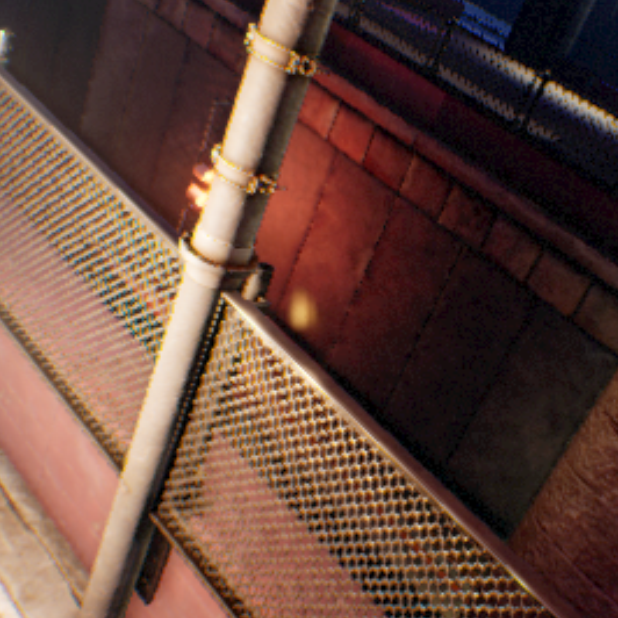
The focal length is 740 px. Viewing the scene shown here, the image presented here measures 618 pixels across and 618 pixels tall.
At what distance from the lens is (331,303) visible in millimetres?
17837

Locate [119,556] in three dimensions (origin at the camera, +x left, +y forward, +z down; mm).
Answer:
(810, 3552, 1122)

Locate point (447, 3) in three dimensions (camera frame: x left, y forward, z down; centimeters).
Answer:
(-757, 3924, -1617)

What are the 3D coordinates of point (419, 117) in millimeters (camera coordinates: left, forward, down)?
(-2419, 15597, -4012)

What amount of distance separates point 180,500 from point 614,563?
2193mm

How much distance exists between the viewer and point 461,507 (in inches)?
88.0

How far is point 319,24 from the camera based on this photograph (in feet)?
7.93

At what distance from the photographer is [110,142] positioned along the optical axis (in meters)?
23.9

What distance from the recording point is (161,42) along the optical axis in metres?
21.5

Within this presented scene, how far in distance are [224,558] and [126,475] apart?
58 centimetres

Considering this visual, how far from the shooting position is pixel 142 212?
10.6 feet

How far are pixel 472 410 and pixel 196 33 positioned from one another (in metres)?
12.2

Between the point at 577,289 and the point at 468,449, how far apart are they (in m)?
4.33

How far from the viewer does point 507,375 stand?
47.4 ft

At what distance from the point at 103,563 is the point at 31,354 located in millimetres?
1143

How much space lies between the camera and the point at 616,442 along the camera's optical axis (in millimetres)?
3566

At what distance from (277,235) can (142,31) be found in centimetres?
758

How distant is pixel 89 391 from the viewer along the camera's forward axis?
13.7ft
